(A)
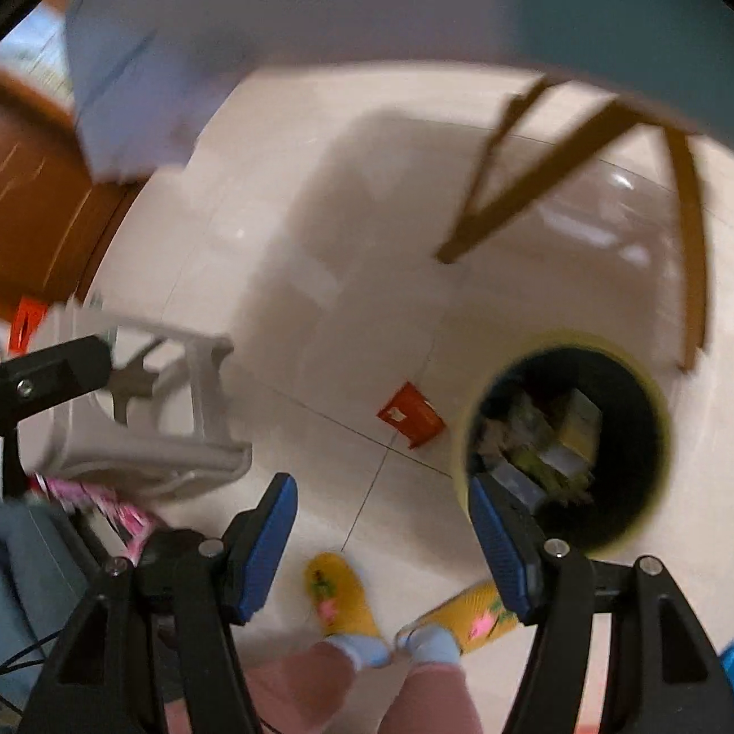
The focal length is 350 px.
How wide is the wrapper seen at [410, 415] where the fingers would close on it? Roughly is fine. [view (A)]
About 7 cm.
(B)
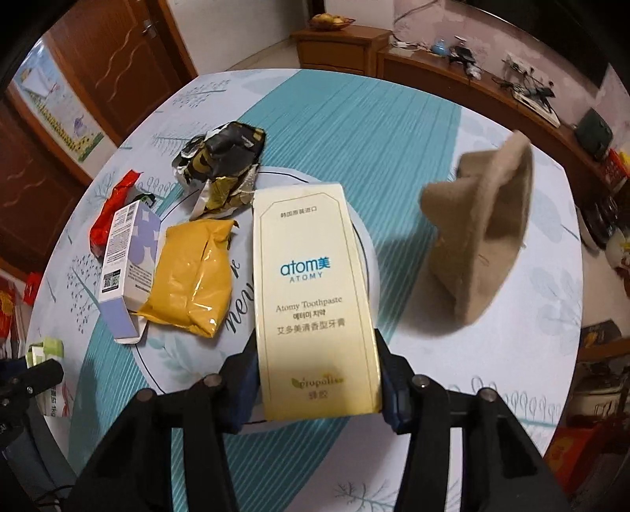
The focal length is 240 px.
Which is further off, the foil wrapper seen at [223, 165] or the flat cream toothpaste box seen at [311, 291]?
The foil wrapper.
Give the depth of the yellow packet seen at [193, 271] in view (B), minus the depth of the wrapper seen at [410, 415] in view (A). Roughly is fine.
-45 cm.
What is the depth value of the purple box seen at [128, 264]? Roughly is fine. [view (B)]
About 13 cm.
